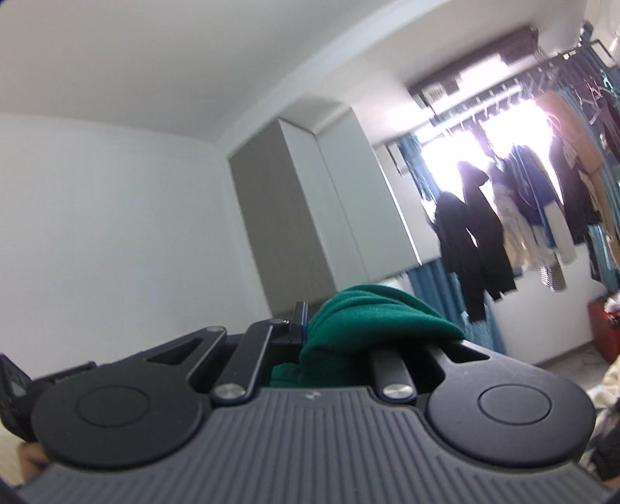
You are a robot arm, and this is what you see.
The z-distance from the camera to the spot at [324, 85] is 150.5 cm.
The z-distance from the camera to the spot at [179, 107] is 147.0 cm.
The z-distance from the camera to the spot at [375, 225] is 166.4 cm.
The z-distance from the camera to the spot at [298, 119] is 175.7 cm.
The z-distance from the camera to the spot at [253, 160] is 176.0 cm.
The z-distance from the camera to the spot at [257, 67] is 141.8 cm.
